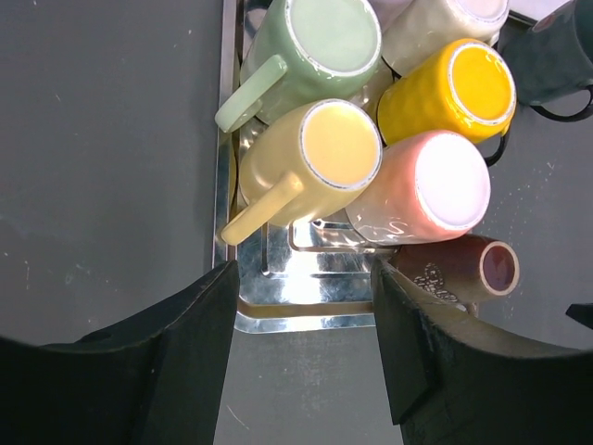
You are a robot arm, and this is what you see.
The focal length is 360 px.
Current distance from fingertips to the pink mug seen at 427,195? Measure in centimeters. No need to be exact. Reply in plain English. Distance from the claw tips to the pink mug seen at 427,195 is estimated at 14 centimeters.
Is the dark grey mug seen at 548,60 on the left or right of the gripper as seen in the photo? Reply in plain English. To center on the dark grey mug seen at 548,60, the arm must translate right.
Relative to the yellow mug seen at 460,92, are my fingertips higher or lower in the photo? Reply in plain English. The fingertips are lower in the photo.
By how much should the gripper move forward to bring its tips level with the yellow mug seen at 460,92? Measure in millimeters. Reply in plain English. Looking down the gripper's axis, the fingertips are behind the yellow mug seen at 460,92 by 174 millimeters.
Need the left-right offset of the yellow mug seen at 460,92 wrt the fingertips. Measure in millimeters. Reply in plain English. The side offset from the fingertips to the yellow mug seen at 460,92 works out to 119 millimeters right.
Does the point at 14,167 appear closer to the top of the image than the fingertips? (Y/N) Y.
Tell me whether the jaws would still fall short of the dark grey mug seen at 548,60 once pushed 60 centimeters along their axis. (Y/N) N
